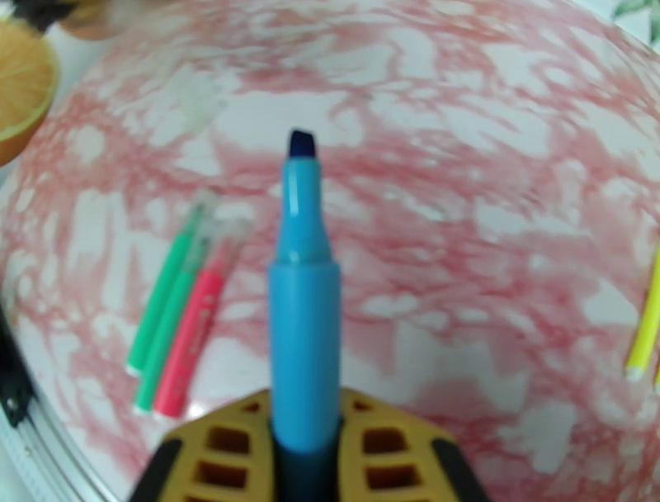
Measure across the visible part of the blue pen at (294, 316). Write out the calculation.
Actual span ~ 1.3 cm
Opposite edges: (270, 316), (340, 316)
Span in the image = 340 - 270 = 70 px
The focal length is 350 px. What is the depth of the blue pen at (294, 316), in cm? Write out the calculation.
Depth = focal length * actual span / span in the image = 350 * 1.3 / 70 = 6.5 cm
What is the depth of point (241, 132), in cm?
25.4
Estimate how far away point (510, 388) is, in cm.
14.5
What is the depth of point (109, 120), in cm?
31.7
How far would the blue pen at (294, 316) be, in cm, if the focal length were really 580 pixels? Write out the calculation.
Depth = focal length * actual span / span in the image = 580 * 1.3 / 70 = 10.8 cm
